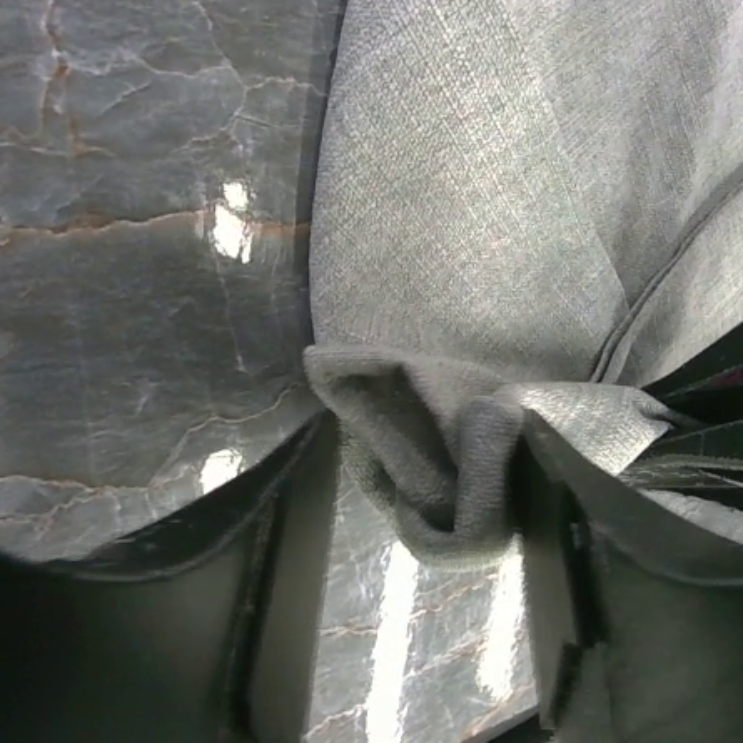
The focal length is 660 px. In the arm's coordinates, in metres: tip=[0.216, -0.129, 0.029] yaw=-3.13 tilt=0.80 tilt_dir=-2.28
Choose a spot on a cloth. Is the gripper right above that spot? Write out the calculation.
Cloth: pixel (595, 146)
Where the gripper would land: (424, 426)
Error right in the picture ≈ 0.072 m
Error up in the picture ≈ 0.060 m
Picture right, in the arm's axes = (cos(yaw), sin(yaw)) = (cos(-3.13), sin(-3.13)) = (-1.000, -0.012)
Picture up, in the arm's axes = (-sin(yaw), cos(yaw)) = (0.012, -1.000)
Move = error right * picture right + error up * picture up = 0.072 * (-1.000, -0.012) + 0.060 * (0.012, -1.000) = (-0.071, -0.061) m
Target = tip + move = (0.216, -0.129) + (-0.071, -0.061) = (0.145, -0.190) m
Length of the move = sqrt((-0.071)^2 + (-0.061)^2) = 0.094 m
Lined up (within 0.02 m)? 0.094 >= 0.02, so no
